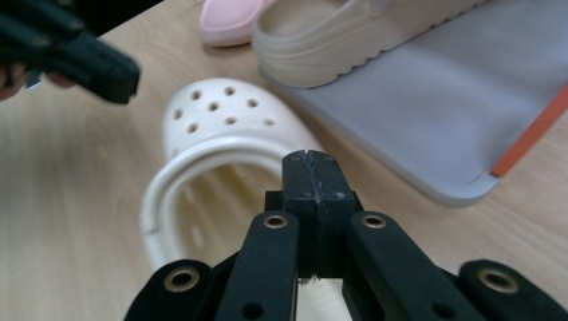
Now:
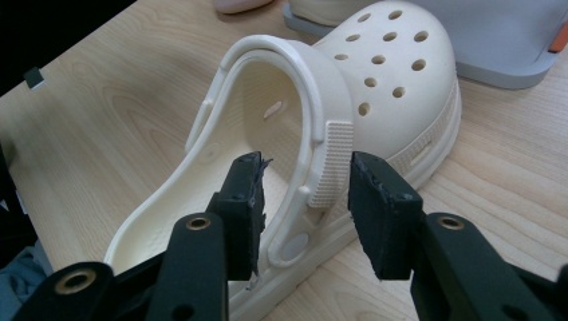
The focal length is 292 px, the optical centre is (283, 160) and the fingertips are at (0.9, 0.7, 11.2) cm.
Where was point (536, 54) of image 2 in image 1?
[476, 174]
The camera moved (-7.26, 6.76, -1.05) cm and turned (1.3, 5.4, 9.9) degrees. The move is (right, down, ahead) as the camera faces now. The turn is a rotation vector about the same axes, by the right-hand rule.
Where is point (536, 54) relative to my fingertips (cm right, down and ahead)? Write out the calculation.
Match in image 1: (476, 174)
Lens distortion: small
With the camera's turn undone = (476, 174) rotated by (-1.3, -5.4, -9.9) degrees = (439, 150)
Parallax in x = 439 - 536 = -97 px
Pixels from centre = 439 - 283 = 156 px
Depth = (focal length * move right - pixels from centre * move ahead) / parallax = (292 * (-7.26) - 156 * (-1.05)) / (-97) = (-2119.92 - (-163.8)) / (-97) = -1956.12 / (-97) = 20.2 cm
Right of the camera ~ 17.7 cm
Down from the camera ~ -7.4 cm
Offset = (right, down, depth) - fingertips = (17.7, -7.4, 20.2) - (0.9, 0.7, 11.2) = (16.8, -8.1, 9.0) cm
Is that point where the fingertips would close? no
